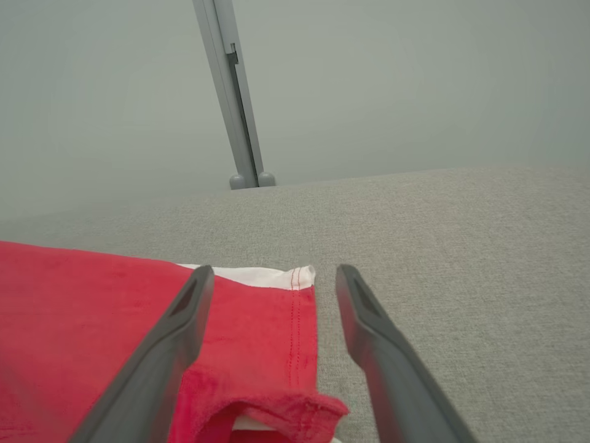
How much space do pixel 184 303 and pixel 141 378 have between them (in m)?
0.03

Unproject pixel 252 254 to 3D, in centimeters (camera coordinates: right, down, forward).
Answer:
(-4.1, 3.1, 28.0)

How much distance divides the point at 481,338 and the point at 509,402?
0.130 ft

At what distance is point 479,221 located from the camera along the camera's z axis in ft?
0.96

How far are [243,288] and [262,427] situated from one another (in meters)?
0.10

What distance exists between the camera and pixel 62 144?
700 mm

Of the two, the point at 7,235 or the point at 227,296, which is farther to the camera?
the point at 7,235

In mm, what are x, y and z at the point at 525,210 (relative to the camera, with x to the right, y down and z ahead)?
(217, -10, 303)

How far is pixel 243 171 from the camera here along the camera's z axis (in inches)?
29.29

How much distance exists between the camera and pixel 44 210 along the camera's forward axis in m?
0.81

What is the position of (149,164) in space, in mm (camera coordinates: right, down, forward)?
(-358, -140, 731)

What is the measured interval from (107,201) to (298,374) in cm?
81.2

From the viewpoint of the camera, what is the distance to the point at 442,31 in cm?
56.7

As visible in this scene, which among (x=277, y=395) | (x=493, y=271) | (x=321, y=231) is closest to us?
(x=277, y=395)

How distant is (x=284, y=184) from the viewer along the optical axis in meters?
0.75

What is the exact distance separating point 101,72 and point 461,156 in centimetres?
78.1

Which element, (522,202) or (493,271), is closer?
(493,271)

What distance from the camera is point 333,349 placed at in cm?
19.3

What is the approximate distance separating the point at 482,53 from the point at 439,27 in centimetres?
9.3

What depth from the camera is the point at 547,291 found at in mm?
218

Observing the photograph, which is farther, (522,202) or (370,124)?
(370,124)

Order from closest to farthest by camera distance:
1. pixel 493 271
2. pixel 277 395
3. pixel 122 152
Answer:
pixel 277 395 < pixel 493 271 < pixel 122 152

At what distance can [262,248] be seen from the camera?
28.6cm
